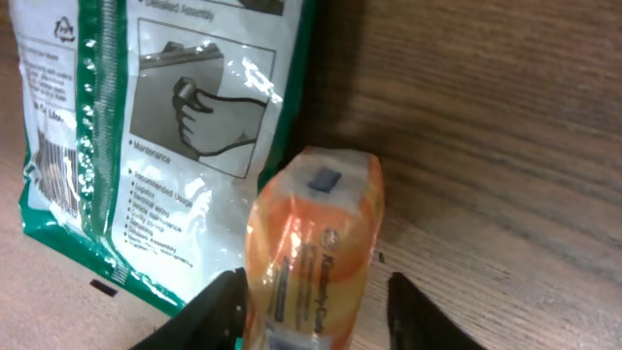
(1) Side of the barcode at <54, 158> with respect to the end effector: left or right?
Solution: left
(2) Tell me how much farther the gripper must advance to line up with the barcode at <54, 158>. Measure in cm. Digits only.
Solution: 5.0
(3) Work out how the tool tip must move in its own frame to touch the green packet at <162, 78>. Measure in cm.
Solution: 4.8 to the left, 5.7 up and 3.4 forward
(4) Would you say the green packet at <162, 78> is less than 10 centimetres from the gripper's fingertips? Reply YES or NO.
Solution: YES
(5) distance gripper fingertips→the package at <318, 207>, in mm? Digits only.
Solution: 35
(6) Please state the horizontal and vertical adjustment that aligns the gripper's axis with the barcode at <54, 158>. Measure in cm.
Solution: 10.7 to the left and 2.2 up
